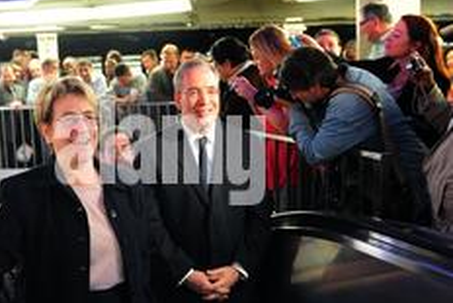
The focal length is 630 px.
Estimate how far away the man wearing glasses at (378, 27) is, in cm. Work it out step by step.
Edge pixels: (375, 2), (375, 59)
Actual size ≈ 38.3 cm
Size in pixels = 59 - 2 = 57 px
Distance from the camera = focal length * actual size / size in pixels = 630 * 38.3 / 57 = 423.3 cm
